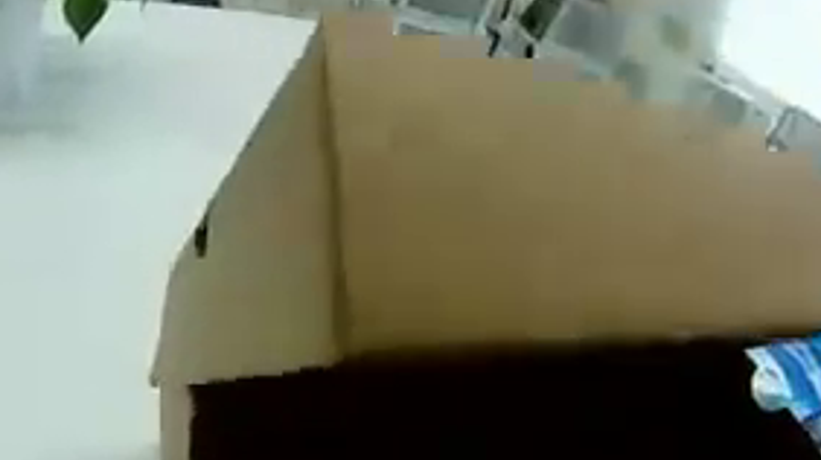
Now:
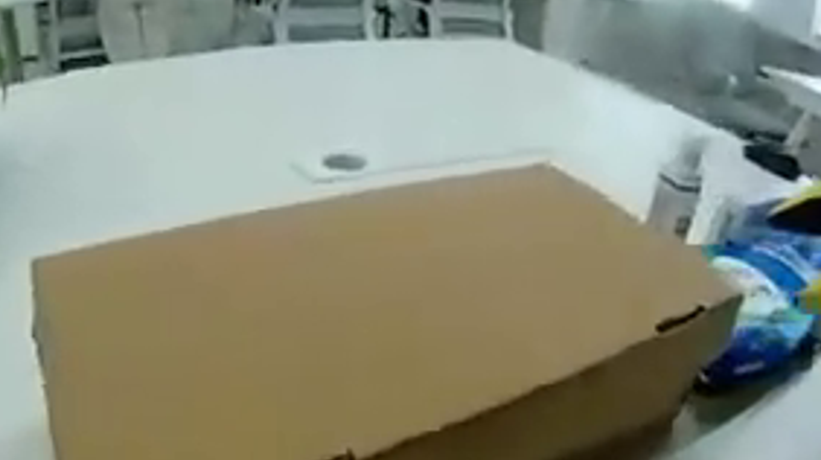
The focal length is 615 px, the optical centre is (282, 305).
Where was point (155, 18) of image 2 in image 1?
out of view
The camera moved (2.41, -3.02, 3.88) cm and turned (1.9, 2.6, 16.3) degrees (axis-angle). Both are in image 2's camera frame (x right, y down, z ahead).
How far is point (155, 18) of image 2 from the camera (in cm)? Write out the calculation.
Same point in image 1: out of view, so can't triangulate
Depth by eye ≈ 255.9 cm
